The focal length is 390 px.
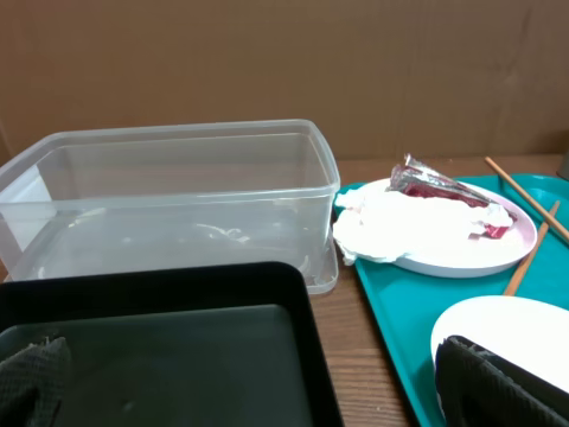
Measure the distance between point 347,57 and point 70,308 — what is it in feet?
1.527

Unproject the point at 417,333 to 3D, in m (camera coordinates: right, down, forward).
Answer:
(0.104, 0.094, 0.309)

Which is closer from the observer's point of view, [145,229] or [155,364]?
[155,364]

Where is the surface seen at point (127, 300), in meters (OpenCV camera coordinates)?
(-0.131, 0.073, 0.311)

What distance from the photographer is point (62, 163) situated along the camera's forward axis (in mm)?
435

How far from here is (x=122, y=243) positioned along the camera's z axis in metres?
0.318

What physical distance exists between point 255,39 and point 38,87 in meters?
0.342

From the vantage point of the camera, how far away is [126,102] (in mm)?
573

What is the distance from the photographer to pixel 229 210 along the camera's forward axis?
0.307m

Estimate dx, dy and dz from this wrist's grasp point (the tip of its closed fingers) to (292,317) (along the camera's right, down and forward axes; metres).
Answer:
(0.014, 0.050, 0.219)

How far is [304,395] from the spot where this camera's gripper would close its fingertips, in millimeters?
187

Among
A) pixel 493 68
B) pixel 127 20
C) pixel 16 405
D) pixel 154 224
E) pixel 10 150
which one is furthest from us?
pixel 10 150

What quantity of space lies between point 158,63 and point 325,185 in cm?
36.0

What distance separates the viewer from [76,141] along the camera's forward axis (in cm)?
43.3

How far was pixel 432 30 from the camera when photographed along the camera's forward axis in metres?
0.531

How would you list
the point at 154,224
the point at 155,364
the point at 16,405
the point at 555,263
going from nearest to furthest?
the point at 16,405, the point at 155,364, the point at 154,224, the point at 555,263

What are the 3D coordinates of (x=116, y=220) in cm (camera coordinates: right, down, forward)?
(-13.6, 0.5, 30.2)

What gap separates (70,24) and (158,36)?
0.125 metres

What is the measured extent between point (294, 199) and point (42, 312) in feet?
0.751

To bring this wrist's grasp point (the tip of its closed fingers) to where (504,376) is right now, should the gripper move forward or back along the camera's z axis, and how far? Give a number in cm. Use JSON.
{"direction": "back", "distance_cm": 1.9}

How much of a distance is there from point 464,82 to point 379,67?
0.409 ft

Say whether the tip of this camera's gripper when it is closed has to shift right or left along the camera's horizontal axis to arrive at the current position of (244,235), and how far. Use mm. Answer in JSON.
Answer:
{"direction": "left", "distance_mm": 25}

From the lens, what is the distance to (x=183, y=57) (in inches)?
21.25

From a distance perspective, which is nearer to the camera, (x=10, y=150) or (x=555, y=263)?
(x=555, y=263)

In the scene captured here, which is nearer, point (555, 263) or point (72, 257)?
point (72, 257)

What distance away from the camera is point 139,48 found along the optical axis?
53.1 cm

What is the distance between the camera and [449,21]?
527 mm
